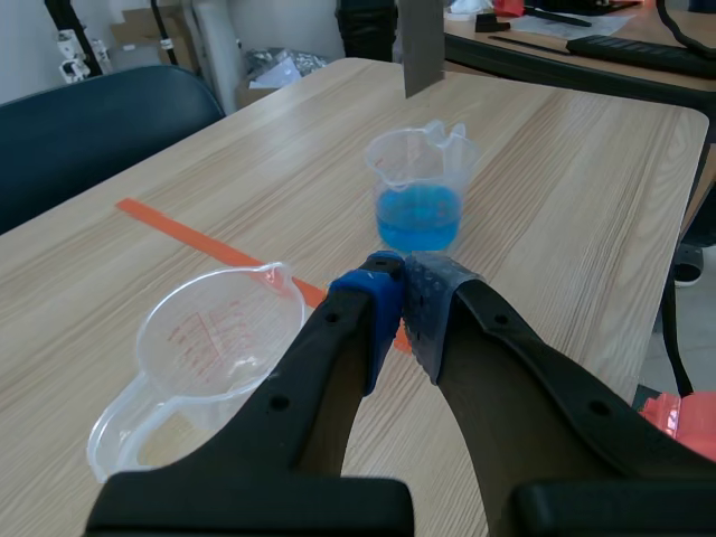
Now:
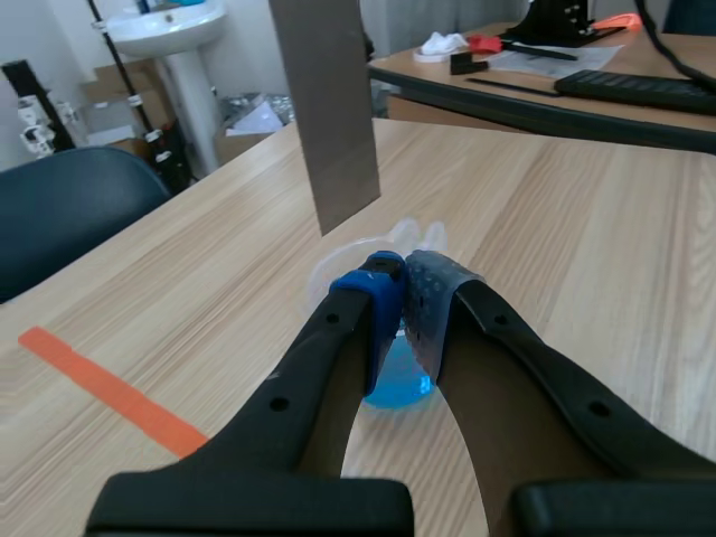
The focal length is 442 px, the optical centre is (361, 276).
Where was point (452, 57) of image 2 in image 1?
[478, 16]
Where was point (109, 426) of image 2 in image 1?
[200, 261]
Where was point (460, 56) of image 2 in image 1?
[485, 16]
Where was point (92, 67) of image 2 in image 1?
[120, 10]
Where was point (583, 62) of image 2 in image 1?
[596, 28]
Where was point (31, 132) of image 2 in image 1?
[69, 65]
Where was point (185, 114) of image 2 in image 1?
[209, 64]
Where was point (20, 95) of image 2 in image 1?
[59, 28]
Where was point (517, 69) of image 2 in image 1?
[535, 31]
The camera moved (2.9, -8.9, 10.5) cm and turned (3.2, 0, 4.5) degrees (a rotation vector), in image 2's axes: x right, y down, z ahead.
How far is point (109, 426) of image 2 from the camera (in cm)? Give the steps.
Same point in image 1: (200, 261)
Lens distortion: small
Without the rotation = (200, 261) rotated by (-3.2, 0, -4.5) degrees = (200, 298)
Parallax in y = 298 - 426 = -128 px
Pixels from centre = 298 - 276 = 22 px
Depth = (focal length * move down - pixels from centre * move ahead) / parallax = (442 * (-8.9) - 22 * 10.5) / (-128) = (-3933.8 - 231) / (-128) = -4164.8 / (-128) = 32.5 cm
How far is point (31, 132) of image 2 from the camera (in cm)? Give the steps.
Same point in image 1: (69, 65)
Lens distortion: small
Without the rotation = (69, 65) rotated by (-3.2, 0, -4.5) degrees = (61, 117)
Parallax in x = 61 - 31 = 30 px
Pixels from centre = 61 - 361 = -300 px
Depth = (focal length * move right - pixels from centre * move ahead) / parallax = (442 * 2.9 - (-300) * 10.5) / 30 = (1281.8 - (-3150)) / 30 = 4431.8 / 30 = 147.7 cm
